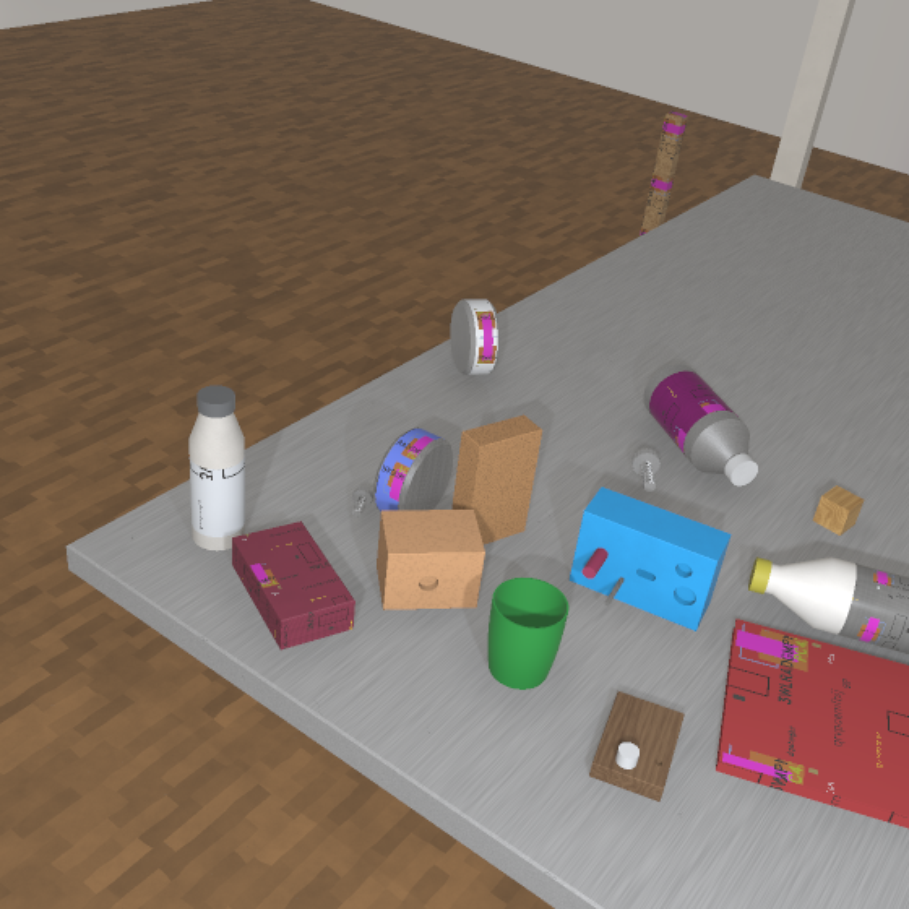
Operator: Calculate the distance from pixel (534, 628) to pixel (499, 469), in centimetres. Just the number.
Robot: 18.6
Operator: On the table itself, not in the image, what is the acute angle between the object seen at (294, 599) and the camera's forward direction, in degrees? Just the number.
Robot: 33
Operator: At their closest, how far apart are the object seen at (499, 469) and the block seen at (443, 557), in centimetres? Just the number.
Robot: 1.7
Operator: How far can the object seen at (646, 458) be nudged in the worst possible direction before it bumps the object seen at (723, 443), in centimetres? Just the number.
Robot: 3.0
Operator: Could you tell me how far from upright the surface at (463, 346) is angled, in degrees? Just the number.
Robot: 0
